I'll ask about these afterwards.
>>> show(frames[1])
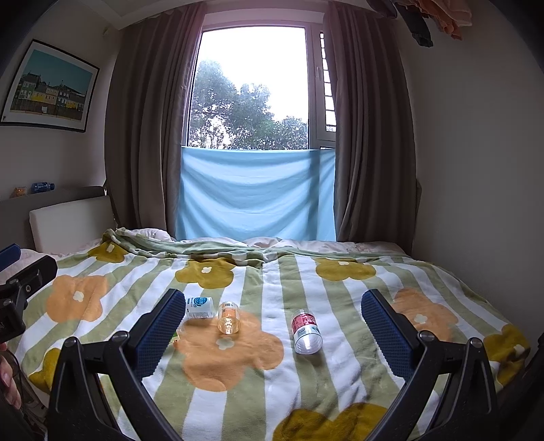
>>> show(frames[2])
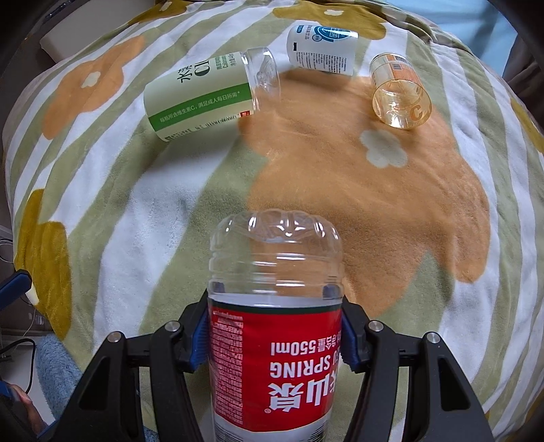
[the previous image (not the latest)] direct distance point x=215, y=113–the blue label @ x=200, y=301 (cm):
126.4
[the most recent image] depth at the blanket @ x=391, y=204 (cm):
13.7
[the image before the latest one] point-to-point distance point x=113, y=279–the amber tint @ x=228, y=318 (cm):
50.4
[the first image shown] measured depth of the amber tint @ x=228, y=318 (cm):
50.5
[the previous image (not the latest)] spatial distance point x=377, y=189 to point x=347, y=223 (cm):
29.9
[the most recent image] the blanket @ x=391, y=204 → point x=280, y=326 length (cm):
12.4
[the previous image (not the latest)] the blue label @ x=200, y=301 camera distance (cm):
53.6
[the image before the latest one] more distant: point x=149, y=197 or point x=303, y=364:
point x=149, y=197
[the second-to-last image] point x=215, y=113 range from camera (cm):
125.4
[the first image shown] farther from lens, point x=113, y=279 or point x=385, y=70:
point x=385, y=70
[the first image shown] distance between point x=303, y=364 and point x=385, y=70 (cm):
169.8
